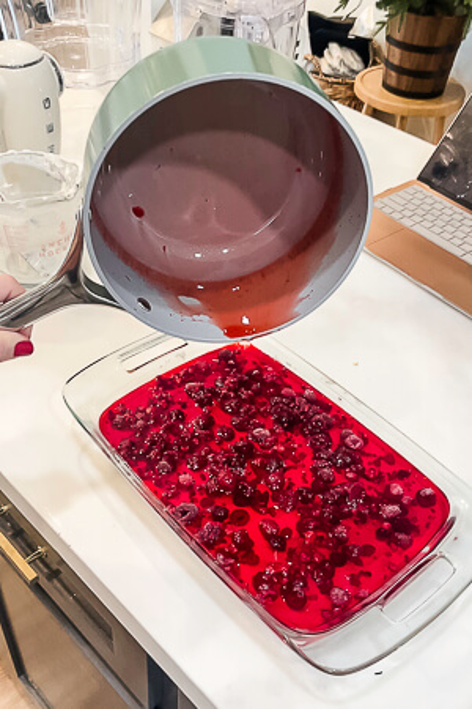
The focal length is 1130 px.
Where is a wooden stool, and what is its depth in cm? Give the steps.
Position in the image: (406, 106)
Endpoints: (354, 89), (458, 109)
Size in the image = sqrt((458 - 354)^2 + (109 - 89)^2) = 106 px
Actual size ≈ 30.0 cm
Distance = focal length * actual size / size in the image = 1130 * 30.0 / 106 = 319.8 cm
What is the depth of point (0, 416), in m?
1.98
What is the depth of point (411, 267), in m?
2.40
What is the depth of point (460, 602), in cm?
177.2
